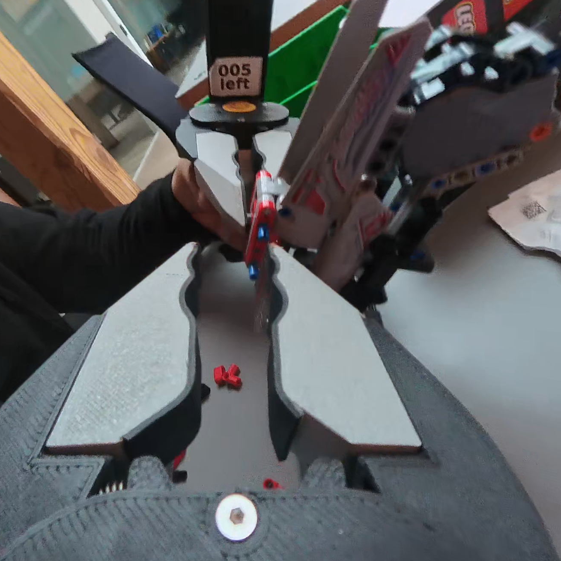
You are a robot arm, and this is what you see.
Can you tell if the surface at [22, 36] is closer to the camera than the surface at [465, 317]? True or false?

False

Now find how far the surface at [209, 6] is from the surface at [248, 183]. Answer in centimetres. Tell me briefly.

Approximately 11.3 cm.

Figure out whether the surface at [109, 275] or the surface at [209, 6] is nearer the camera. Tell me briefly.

Should be the surface at [209, 6].

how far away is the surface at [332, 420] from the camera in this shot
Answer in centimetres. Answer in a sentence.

I'd estimate 6.9 cm.

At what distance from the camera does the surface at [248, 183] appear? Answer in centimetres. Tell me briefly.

Depth: 25.8 cm.

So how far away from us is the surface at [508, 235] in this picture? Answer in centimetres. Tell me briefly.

26.6 cm from the camera.

